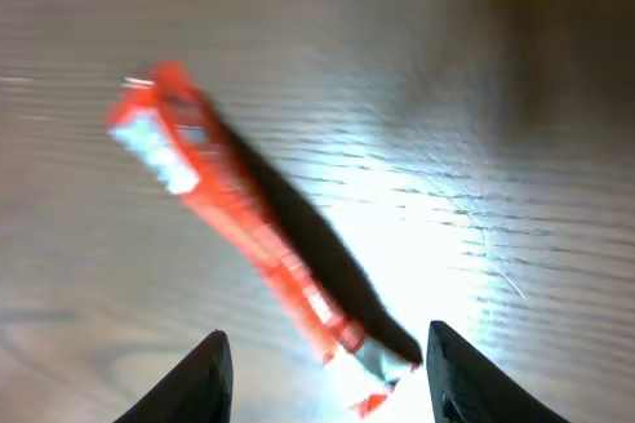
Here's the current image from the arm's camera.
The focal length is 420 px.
Operator: Estimate the sideways and vertical offset of the red packet located at 252,223 from the gripper's line of sight.
Robot: 2.3 cm to the left; 0.5 cm up.
Operator: How much more must the gripper move forward for its fingers to be level with the red packet located at 252,223?
Robot: About 5.9 cm.
